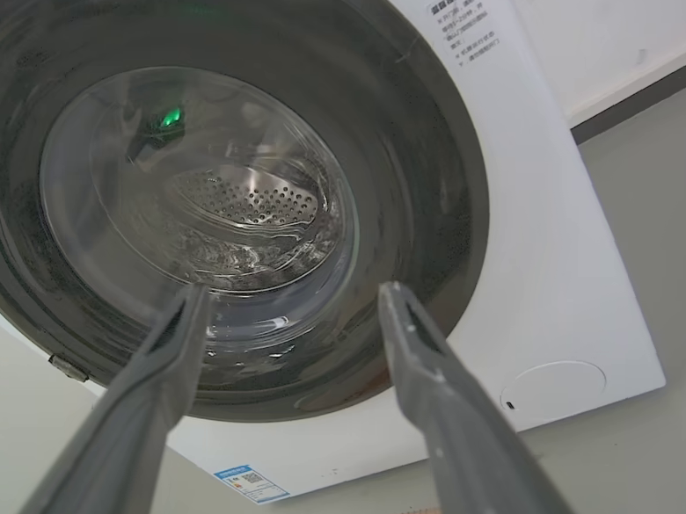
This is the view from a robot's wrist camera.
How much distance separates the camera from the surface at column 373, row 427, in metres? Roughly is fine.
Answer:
I'd say 0.57 m.
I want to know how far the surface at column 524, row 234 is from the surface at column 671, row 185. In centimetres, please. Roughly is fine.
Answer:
approx 54 cm
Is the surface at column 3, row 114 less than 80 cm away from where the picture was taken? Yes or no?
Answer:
Yes
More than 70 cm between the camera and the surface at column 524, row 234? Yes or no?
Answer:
No
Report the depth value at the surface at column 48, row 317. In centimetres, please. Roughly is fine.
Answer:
Somewhere near 44 cm.
